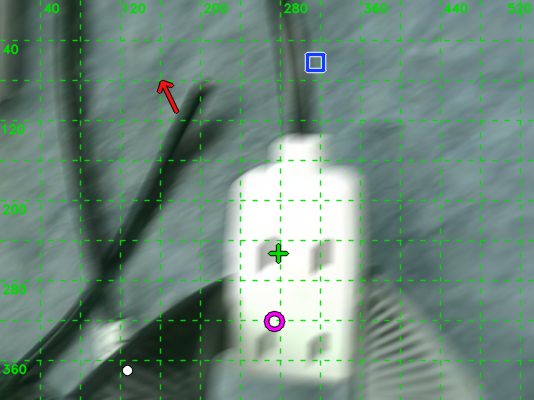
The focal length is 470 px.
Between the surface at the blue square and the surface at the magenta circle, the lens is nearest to the surface at the magenta circle.
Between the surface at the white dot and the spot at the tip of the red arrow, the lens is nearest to the surface at the white dot.
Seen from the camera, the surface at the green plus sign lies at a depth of 107 mm.
